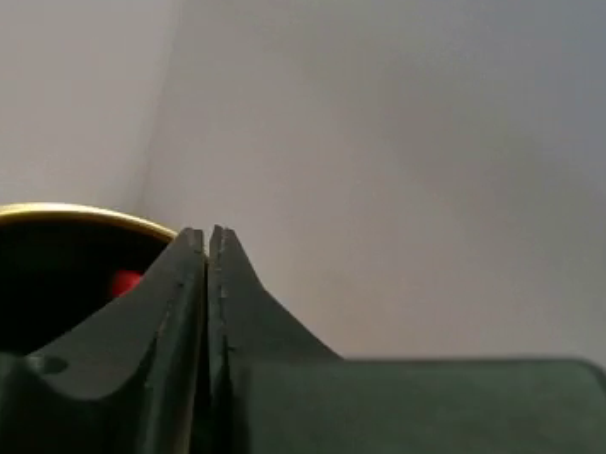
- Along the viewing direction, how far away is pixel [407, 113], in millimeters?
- 483 mm
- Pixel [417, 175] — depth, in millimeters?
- 484 mm
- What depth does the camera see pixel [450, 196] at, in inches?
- 18.3 in
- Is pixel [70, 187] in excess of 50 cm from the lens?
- yep
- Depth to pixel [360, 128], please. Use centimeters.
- 52.0 cm
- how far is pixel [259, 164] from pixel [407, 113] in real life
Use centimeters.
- 18.4 cm
